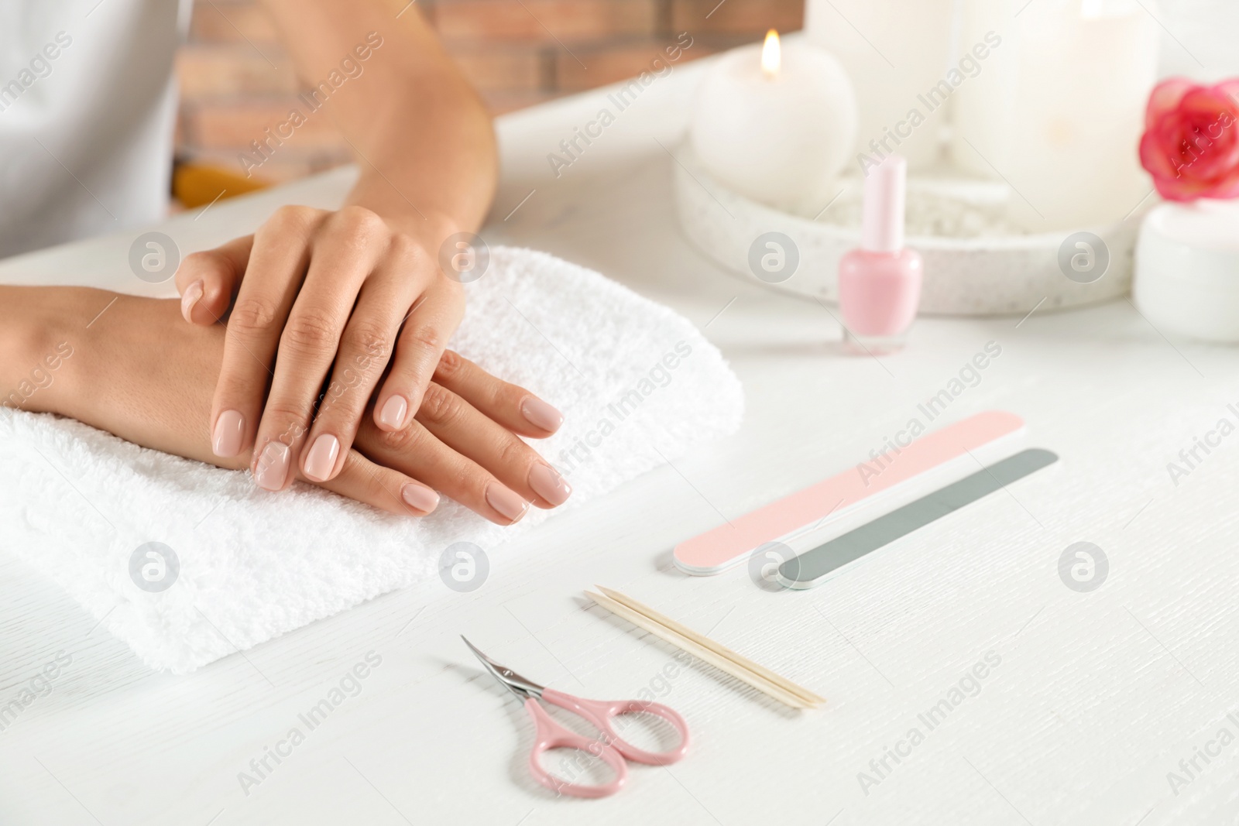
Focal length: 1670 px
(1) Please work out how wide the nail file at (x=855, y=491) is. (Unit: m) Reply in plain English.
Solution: Looks like 0.020 metres.
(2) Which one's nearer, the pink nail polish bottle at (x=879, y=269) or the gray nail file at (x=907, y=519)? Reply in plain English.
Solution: The gray nail file is in front.
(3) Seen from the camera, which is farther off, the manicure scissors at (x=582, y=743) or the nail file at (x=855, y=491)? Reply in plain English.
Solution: The nail file is deeper.
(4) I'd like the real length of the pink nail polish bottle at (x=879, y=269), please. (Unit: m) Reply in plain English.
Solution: I'd put the pink nail polish bottle at (x=879, y=269) at 0.093 metres.
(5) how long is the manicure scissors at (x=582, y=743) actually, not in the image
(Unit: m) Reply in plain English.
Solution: I'd put the manicure scissors at (x=582, y=743) at 0.085 metres.
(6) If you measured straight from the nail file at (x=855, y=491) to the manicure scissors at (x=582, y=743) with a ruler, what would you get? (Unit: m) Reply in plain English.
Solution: Looks like 0.179 metres.
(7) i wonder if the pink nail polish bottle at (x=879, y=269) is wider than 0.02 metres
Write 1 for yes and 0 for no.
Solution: 1
